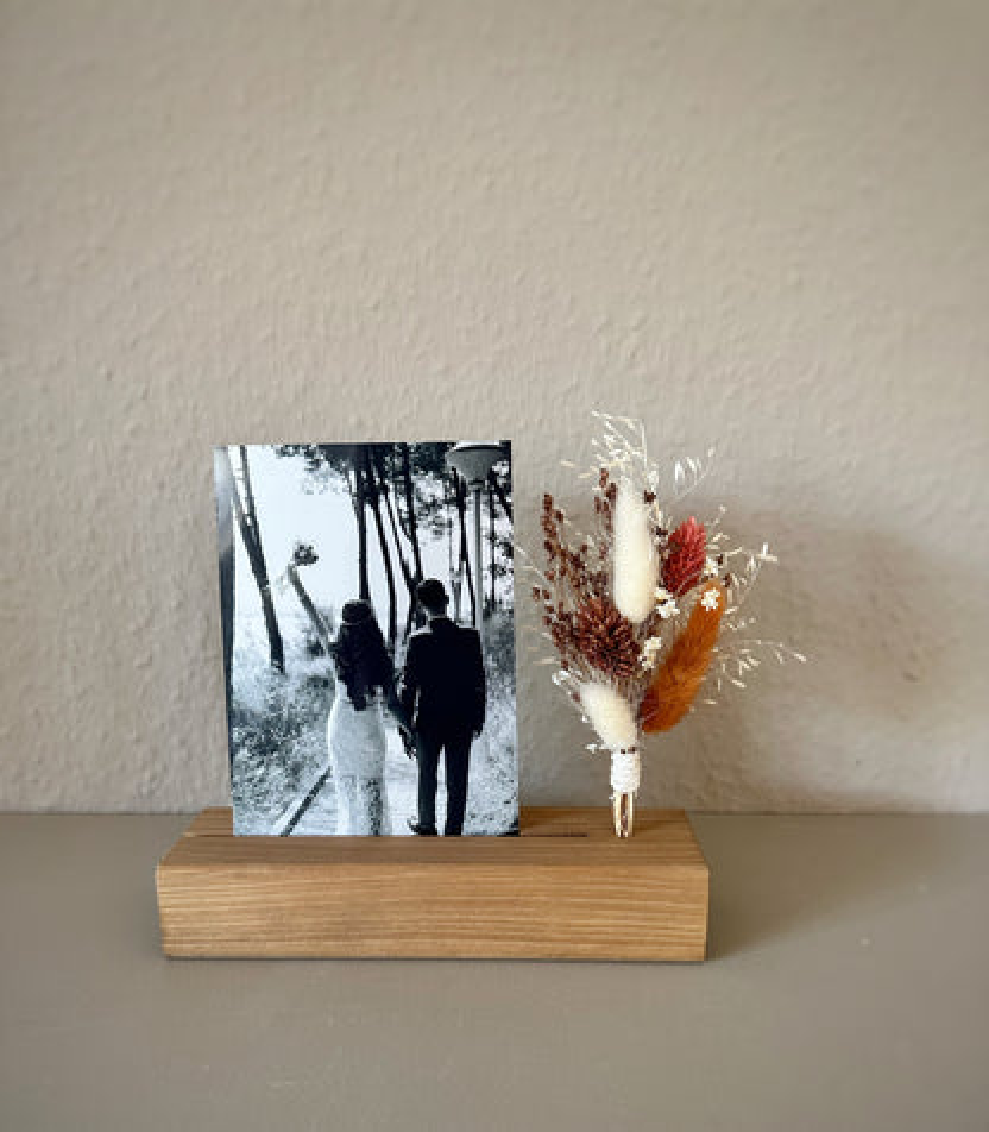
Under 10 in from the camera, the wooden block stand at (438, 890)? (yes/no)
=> no
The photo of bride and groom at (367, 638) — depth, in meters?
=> 0.625 m
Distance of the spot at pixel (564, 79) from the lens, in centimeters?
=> 67.1 cm
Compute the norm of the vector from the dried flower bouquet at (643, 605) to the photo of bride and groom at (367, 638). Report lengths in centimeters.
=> 10.4 cm
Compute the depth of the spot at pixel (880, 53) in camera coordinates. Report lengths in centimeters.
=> 66.3 cm
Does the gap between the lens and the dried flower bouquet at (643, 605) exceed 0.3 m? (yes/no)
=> yes
